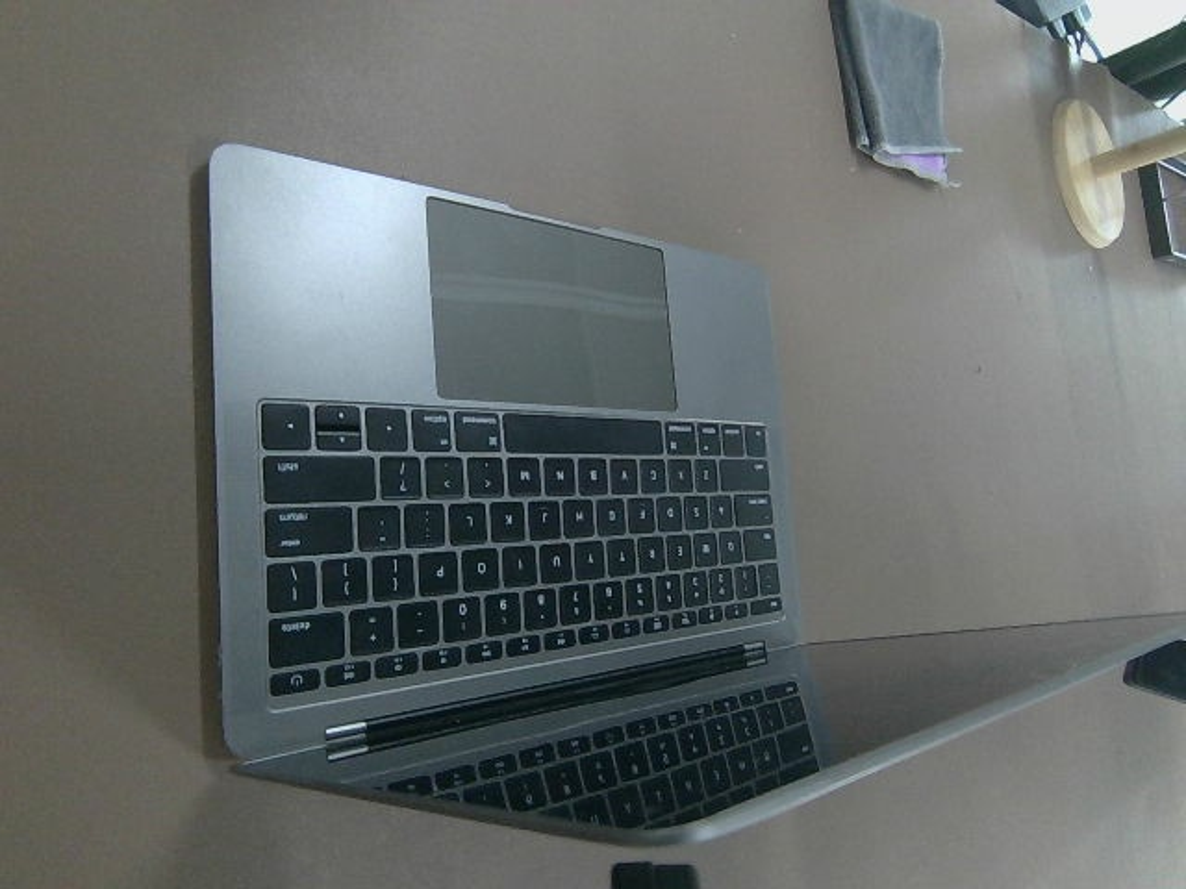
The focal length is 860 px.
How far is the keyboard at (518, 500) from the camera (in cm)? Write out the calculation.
True span: about 10.4 cm
Edges: (515, 412), (526, 660)
Span in pixels = sqrt((526 - 515)^2 + (660 - 412)^2) = 248 px
Distance from the camera = focal length * true span / span in pixels = 860 * 10.4 / 248 = 36.1 cm
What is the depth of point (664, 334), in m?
0.436
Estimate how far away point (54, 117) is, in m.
0.279
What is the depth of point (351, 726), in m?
0.307
